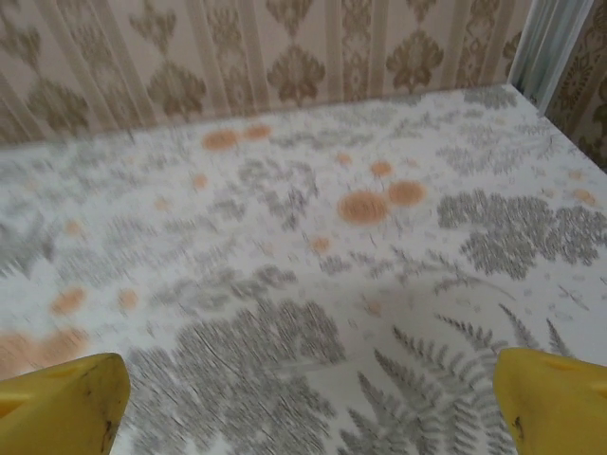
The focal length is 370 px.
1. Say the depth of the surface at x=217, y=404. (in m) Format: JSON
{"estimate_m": 0.212}
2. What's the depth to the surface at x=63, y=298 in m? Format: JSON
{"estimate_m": 0.272}
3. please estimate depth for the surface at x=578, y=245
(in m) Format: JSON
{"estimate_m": 0.267}
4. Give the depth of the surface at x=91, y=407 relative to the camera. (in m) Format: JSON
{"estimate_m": 0.080}
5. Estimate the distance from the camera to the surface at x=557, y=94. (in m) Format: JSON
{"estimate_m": 0.426}
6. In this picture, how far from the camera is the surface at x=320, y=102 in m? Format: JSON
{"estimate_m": 0.461}
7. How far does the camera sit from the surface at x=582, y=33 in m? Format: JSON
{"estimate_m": 0.386}
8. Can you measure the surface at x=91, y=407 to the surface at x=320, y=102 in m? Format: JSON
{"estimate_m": 0.433}
